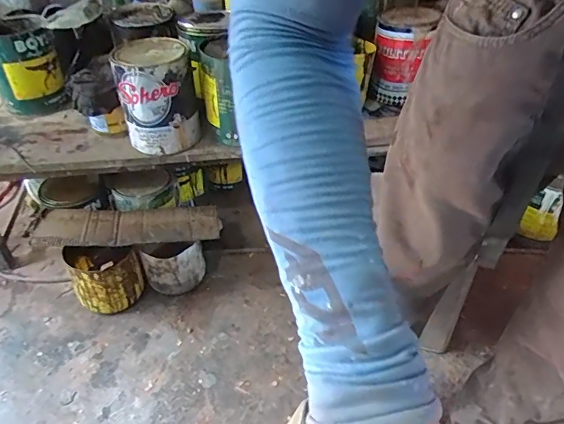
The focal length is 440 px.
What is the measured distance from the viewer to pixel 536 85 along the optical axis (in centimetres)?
39.7

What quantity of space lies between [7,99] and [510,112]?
1161 millimetres

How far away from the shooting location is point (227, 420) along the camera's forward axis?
0.876 m

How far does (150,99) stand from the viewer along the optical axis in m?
0.920

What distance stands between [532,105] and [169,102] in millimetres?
717

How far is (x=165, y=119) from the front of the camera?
0.951 metres

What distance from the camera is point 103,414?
88.8cm

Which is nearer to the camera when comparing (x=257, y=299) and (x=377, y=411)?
(x=377, y=411)

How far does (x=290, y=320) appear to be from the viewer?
108.0 centimetres

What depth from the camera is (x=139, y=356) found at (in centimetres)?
99.4

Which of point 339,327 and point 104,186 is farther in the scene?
point 104,186

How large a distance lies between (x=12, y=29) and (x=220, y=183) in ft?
2.205

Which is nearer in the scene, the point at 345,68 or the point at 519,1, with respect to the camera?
the point at 345,68

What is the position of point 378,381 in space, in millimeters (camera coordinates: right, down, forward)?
(49, 85, 224)

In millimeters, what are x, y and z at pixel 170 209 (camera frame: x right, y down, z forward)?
(-296, -6, 1173)

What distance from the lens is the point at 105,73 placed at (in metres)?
0.997

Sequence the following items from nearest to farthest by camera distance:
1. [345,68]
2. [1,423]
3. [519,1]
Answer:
[345,68]
[519,1]
[1,423]

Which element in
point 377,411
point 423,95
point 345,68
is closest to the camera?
point 377,411

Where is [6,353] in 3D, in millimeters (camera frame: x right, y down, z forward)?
(-631, 324, 993)

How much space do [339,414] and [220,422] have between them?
737mm

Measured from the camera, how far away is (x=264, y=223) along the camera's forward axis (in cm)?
27.1

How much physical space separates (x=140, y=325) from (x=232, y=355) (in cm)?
24.8

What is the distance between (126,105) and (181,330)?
53.3 cm
